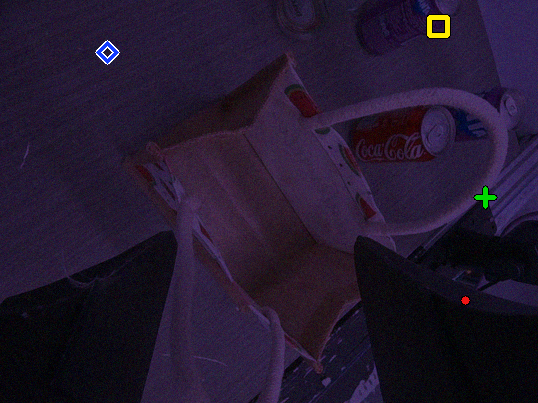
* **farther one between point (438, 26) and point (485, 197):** point (485, 197)
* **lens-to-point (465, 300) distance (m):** 0.07
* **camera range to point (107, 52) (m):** 0.32
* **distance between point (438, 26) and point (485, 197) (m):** 0.35
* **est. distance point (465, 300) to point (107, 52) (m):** 0.36
